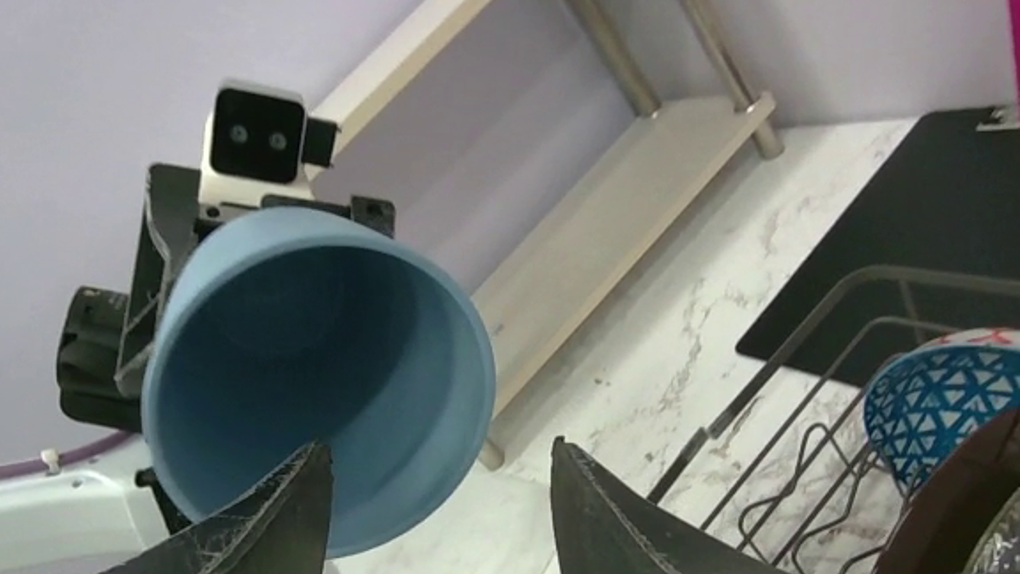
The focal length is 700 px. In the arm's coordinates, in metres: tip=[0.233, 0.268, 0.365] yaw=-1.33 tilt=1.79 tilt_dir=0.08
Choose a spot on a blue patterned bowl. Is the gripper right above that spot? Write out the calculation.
Blue patterned bowl: pixel (951, 385)
Spot straight below the gripper: below the image
Gap right in the image ≈ 0.142 m
Gap up in the image ≈ 0.170 m
Image right, in the arm's axes = (cos(yaw), sin(yaw)) = (cos(-1.33), sin(-1.33)) = (0.238, -0.971)
Image up, in the arm's axes = (-sin(yaw), cos(yaw)) = (0.971, 0.238)
Move = gap right × image right + gap up × image up = 0.142 × (0.238, -0.971) + 0.170 × (0.971, 0.238) = (0.199, -0.097) m
Goal = tip + move = (0.233, 0.268) + (0.199, -0.097) = (0.432, 0.171) m
Distance to move = √(0.199² + (-0.097)²) = 0.221 m
Lined up (within 0.02 m)? 0.221 ≥ 0.02, so no
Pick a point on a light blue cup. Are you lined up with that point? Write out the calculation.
Light blue cup: pixel (309, 328)
Spot straight below the gripper: below the image
Gap right in the image ≈ -0.046 m
Gap up in the image ≈ 0.084 m
Image right, in the arm's axes = (cos(yaw), sin(yaw)) = (cos(-1.33), sin(-1.33)) = (0.238, -0.971)
Image up, in the arm's axes = (-sin(yaw), cos(yaw)) = (0.971, 0.238)
Move = gap right × image right + gap up × image up = -0.046 × (0.238, -0.971) + 0.084 × (0.971, 0.238) = (0.071, 0.065) m
Goal = tip + move = (0.233, 0.268) + (0.071, 0.065) = (0.304, 0.333) m
Distance to move = √(0.071² + 0.065²) = 0.096 m
Lined up (within 0.02 m)? 0.096 ≥ 0.02, so no
